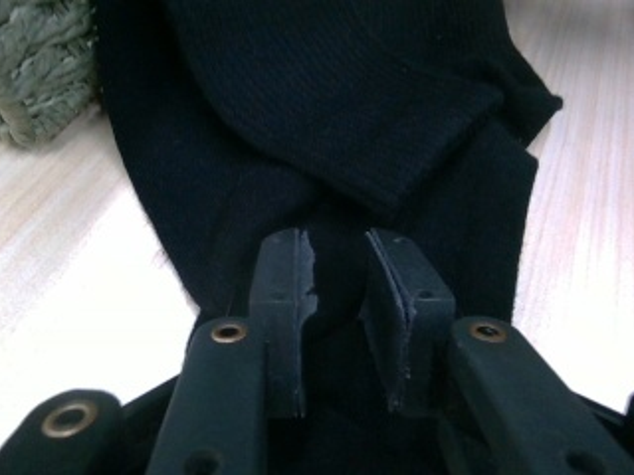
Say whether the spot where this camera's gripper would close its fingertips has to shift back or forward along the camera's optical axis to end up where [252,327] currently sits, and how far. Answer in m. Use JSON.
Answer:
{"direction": "back", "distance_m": 0.045}

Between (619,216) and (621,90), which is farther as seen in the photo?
(621,90)

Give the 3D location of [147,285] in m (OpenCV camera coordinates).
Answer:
(-0.045, 0.013, 0.112)

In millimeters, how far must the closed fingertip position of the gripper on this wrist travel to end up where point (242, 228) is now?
28

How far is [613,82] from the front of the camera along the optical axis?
19.9 cm

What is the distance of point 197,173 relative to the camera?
4.33 inches

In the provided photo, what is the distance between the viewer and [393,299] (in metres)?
0.079

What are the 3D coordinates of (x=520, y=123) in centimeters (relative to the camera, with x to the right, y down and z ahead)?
(7.7, -4.3, 16.7)

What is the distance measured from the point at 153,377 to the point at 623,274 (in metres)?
0.148

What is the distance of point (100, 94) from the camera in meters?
0.137

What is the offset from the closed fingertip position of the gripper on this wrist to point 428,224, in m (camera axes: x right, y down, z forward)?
(0.026, -0.010, 0.005)

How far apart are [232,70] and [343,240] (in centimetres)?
5.7

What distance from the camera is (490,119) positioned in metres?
0.149

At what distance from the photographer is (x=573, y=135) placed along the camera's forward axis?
0.175 m

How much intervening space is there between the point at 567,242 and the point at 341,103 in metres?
0.089

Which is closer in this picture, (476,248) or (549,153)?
(476,248)

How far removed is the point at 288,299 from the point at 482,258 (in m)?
0.066

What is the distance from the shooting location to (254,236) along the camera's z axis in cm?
9.7

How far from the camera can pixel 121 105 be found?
0.116 meters

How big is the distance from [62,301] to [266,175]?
6.1cm

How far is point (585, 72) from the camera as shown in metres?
0.198

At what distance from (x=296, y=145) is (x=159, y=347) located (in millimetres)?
62

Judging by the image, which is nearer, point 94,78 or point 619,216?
point 94,78

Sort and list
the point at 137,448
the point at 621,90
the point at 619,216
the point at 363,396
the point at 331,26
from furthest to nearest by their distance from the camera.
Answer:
the point at 621,90 > the point at 619,216 > the point at 331,26 > the point at 363,396 > the point at 137,448

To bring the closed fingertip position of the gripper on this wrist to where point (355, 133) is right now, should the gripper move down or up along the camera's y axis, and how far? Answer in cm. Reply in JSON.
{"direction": "up", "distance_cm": 3.5}

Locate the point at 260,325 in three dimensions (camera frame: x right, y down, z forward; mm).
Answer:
(-9, 14, 68)

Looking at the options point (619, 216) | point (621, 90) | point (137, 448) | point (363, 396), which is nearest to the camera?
point (137, 448)
